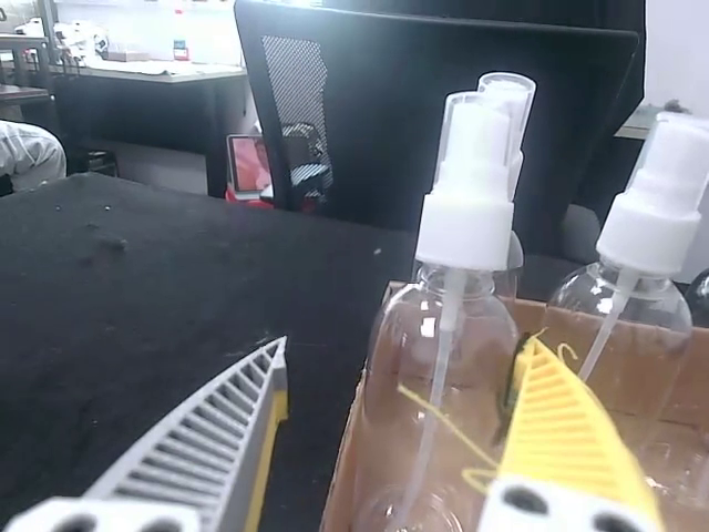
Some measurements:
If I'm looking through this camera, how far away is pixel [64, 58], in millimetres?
2266
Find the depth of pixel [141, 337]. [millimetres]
290
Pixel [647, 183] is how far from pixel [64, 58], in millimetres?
2657
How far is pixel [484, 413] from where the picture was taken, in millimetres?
137
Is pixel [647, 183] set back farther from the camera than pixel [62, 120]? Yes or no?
No
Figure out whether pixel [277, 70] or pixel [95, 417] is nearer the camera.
pixel [95, 417]
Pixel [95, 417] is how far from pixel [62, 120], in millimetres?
2663
